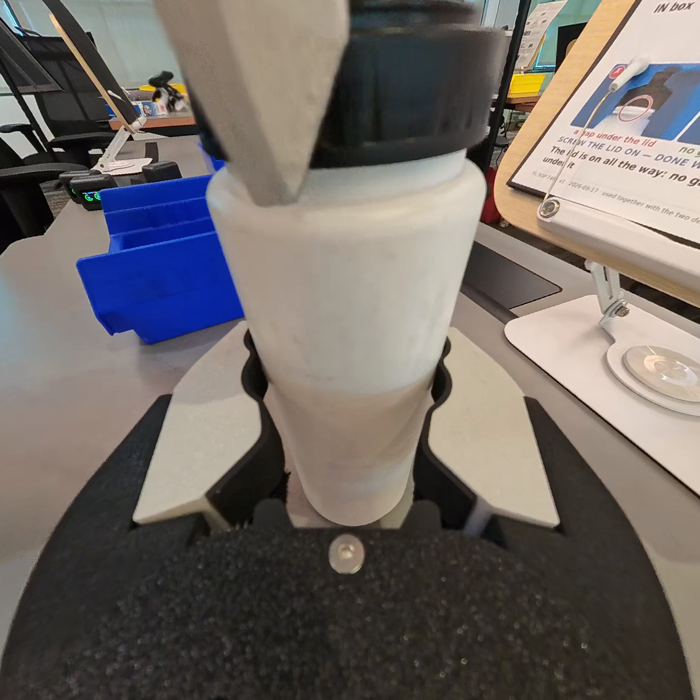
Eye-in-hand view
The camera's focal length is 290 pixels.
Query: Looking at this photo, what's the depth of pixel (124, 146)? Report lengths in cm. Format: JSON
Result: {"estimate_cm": 122.0}
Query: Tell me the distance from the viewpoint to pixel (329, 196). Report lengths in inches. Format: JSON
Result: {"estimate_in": 2.1}
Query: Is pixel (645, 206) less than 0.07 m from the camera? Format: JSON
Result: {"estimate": false}
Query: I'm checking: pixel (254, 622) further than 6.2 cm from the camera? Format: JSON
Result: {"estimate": false}
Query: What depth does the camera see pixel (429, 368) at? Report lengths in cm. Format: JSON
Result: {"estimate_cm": 9.8}
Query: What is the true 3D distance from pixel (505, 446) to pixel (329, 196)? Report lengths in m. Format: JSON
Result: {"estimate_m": 0.069}
